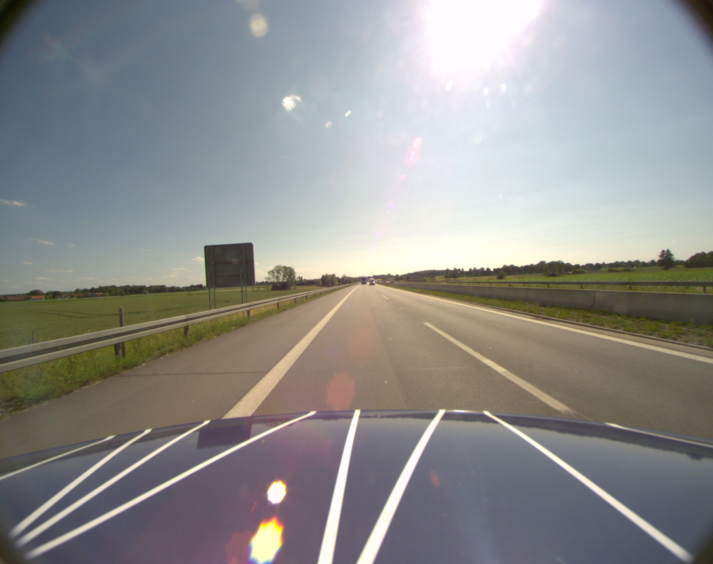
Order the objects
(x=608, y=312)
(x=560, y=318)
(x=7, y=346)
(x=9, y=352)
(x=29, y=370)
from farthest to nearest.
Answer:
1. (x=7, y=346)
2. (x=9, y=352)
3. (x=560, y=318)
4. (x=608, y=312)
5. (x=29, y=370)

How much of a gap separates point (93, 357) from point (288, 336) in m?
4.27

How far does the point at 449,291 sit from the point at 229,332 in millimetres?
19781

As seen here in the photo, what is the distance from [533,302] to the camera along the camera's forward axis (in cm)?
1196

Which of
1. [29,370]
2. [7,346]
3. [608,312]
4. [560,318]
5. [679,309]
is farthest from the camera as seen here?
[7,346]

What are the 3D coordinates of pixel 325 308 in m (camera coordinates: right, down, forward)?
(-2.07, 1.49, 15.95)

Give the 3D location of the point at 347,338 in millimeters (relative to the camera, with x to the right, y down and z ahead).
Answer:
(-305, 1576, 7448)

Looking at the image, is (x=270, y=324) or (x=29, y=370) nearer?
(x=29, y=370)

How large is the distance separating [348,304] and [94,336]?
45.3 feet

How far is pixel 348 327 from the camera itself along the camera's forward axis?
29.9 feet

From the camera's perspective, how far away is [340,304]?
706 inches

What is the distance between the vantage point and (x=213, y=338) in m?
7.96

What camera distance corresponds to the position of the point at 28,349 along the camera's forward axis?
1008 cm

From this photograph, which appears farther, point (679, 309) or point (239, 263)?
point (239, 263)

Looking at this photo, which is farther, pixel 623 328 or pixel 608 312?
pixel 608 312

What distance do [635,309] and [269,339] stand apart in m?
11.0

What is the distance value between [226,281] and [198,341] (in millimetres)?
7665

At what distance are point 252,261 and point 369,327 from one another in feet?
28.0

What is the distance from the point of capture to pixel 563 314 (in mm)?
9482

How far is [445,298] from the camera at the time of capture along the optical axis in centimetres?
2047

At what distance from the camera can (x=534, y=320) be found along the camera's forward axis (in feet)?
31.4

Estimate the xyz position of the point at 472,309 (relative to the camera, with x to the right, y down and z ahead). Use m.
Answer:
(5.94, 1.28, 13.00)

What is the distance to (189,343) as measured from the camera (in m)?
7.45
